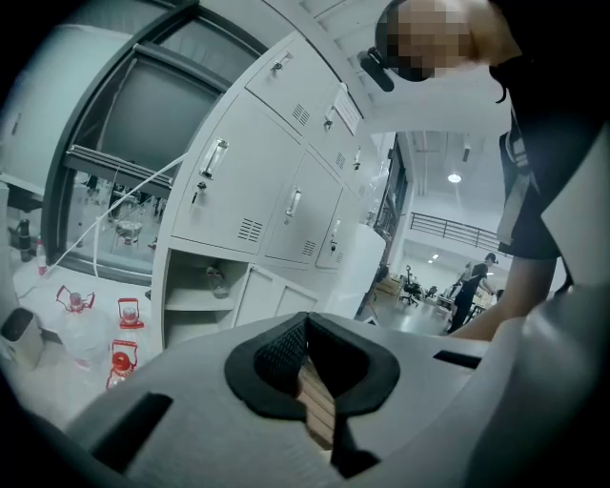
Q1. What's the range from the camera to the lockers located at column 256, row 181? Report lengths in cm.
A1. 40.6

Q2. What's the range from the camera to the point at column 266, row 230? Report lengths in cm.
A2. 47.6

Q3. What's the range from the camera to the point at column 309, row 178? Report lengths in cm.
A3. 54.3

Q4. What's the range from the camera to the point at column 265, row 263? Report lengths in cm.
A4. 50.8

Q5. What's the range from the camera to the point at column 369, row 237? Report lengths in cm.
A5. 97.9

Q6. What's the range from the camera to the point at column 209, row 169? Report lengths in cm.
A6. 30.6

